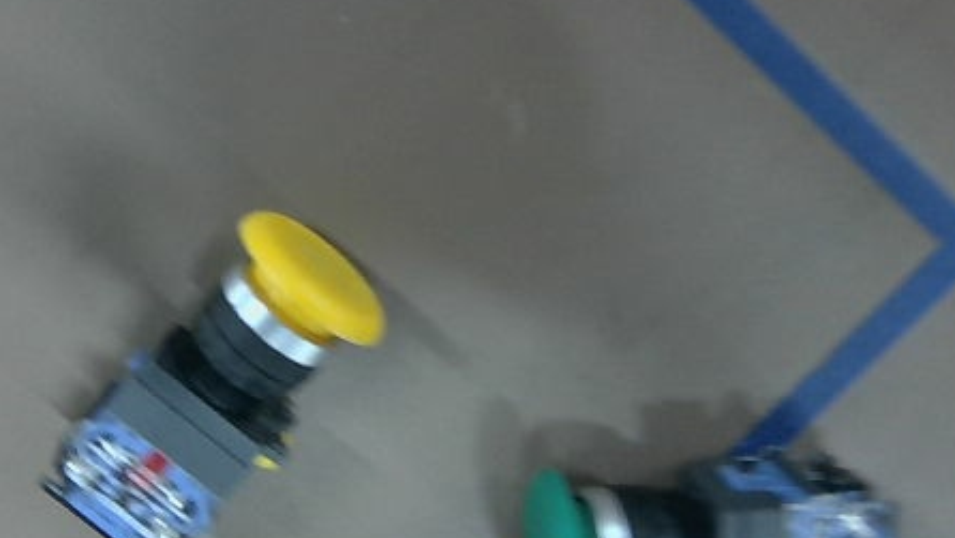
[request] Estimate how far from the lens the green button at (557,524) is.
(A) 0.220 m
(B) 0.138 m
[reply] (A) 0.220 m
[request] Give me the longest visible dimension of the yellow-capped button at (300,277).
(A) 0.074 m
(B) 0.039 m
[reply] (B) 0.039 m
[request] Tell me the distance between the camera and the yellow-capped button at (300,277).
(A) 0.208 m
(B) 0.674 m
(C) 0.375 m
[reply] (A) 0.208 m
